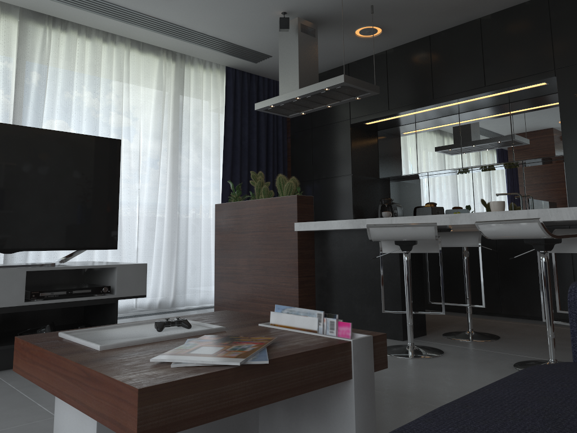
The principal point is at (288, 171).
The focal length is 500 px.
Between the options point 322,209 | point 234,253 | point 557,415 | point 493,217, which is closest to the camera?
point 557,415

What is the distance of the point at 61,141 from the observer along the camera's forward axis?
9.70 ft

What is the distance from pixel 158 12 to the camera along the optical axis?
4.20 metres

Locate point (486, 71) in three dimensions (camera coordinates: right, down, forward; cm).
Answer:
(170, -86, 427)

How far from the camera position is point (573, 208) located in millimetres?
2281

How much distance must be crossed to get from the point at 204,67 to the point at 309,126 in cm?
135

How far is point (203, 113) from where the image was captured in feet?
17.6

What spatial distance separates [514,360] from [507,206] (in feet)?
7.92

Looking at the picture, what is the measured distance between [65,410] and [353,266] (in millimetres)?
2285

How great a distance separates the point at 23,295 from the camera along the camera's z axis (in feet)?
8.32

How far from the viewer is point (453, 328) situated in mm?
3514

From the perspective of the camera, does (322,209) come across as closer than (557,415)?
No

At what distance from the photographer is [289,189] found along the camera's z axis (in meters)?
3.76

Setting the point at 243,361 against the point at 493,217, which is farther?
the point at 493,217

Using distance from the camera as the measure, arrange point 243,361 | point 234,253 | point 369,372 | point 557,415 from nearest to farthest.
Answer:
point 557,415, point 243,361, point 369,372, point 234,253

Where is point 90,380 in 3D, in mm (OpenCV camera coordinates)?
(-439, 461, 1103)

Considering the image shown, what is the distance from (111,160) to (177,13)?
5.48 ft

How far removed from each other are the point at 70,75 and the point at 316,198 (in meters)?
2.79

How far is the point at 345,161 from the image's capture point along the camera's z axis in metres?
5.34

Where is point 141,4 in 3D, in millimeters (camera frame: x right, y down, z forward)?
(-1198, -1363, 4046)

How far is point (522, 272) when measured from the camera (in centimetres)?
391

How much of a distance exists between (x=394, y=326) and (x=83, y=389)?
238 centimetres

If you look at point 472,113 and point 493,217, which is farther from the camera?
point 472,113
